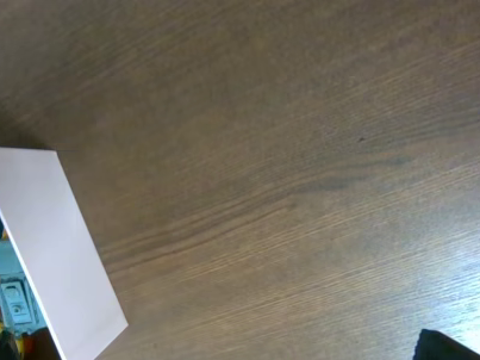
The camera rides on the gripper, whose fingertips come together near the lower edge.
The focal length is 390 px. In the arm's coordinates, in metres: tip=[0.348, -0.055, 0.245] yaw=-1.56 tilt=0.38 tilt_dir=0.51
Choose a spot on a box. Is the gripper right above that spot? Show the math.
Box: at (74, 258)
Spot straight below the gripper: (263, 225)
Gap right in the image ≈ -0.160 m
Gap up in the image ≈ -0.028 m
Image right, in the arm's axes = (cos(yaw), sin(yaw)) = (cos(-1.56), sin(-1.56)) = (0.011, -1.000)
Image up, in the arm's axes = (-sin(yaw), cos(yaw)) = (1.000, 0.011)
Move = gap right * image right + gap up * image up = -0.160 * (0.011, -1.000) + (-0.028) * (1.000, 0.011) = (-0.030, 0.160) m
New position = tip + move = (0.348, -0.055) + (-0.030, 0.160) = (0.318, 0.105) m
Length of the move = sqrt((-0.030)^2 + 0.160^2) = 0.163 m
Lined up (within 0.02 m)? 0.163 >= 0.02, so no
